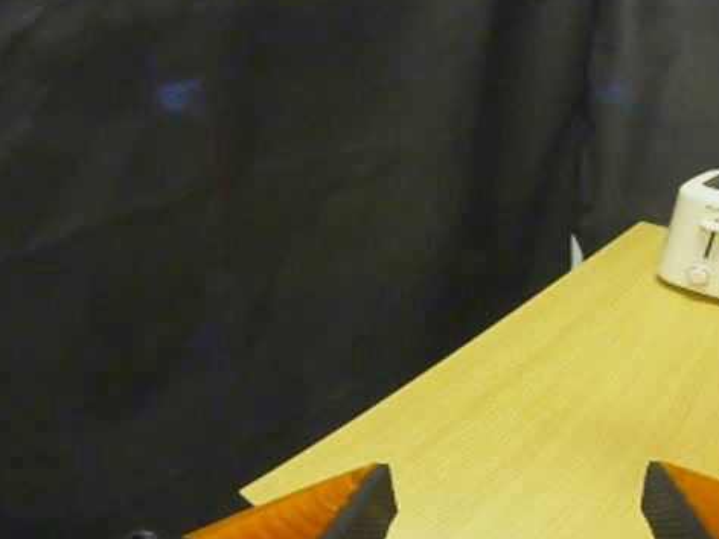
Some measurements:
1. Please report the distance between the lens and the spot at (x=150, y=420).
It's about 43.6cm away.
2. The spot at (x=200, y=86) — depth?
About 37.0cm from the camera.
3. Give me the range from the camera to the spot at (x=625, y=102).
That's 62.5cm.
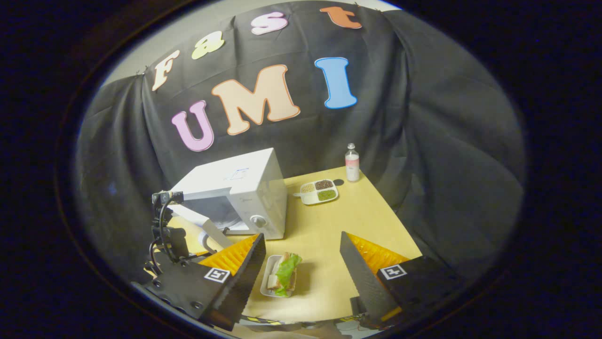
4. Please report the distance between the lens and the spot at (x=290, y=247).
It's about 41.0cm away.
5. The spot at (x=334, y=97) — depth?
About 56.3cm from the camera.
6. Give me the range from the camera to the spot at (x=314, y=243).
That's 40.4cm.
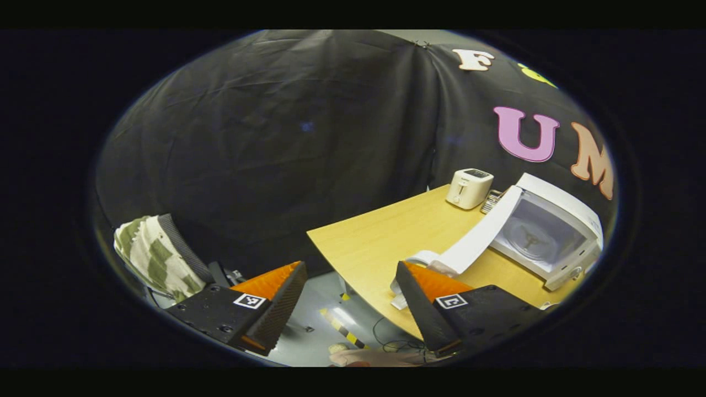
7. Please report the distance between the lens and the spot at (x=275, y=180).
It's about 52.8cm away.
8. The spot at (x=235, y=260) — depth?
About 58.5cm from the camera.
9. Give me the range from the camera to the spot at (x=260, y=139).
That's 44.5cm.
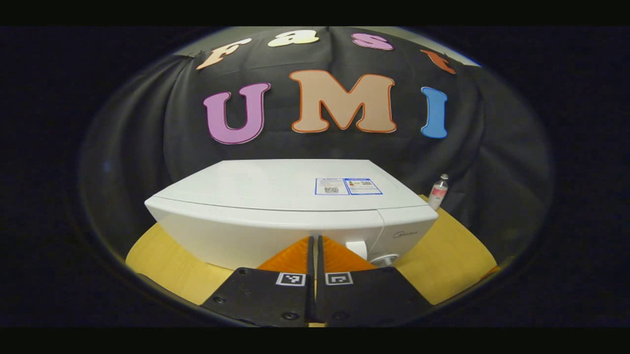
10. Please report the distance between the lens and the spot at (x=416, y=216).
It's about 14.1cm away.
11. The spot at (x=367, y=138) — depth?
About 50.6cm from the camera.
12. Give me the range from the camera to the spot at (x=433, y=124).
That's 42.5cm.
